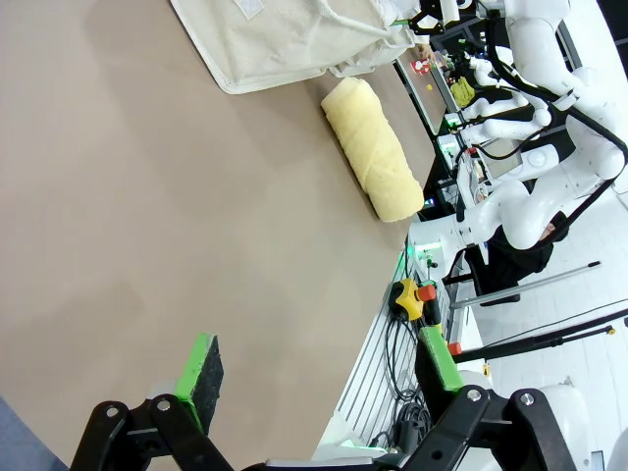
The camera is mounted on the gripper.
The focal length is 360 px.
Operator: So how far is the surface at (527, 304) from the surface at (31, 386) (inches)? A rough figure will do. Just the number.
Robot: 127
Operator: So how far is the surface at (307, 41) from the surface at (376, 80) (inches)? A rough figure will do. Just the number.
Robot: 21
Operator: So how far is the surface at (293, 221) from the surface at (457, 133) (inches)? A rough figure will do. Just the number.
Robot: 75
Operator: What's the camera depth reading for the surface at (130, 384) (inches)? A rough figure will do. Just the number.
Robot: 7
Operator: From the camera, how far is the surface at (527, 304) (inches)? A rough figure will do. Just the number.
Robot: 103
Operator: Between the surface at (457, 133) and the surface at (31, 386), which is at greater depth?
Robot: surface at (457, 133)
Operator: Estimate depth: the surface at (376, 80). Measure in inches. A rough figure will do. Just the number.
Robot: 31
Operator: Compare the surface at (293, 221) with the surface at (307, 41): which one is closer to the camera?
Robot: surface at (307, 41)
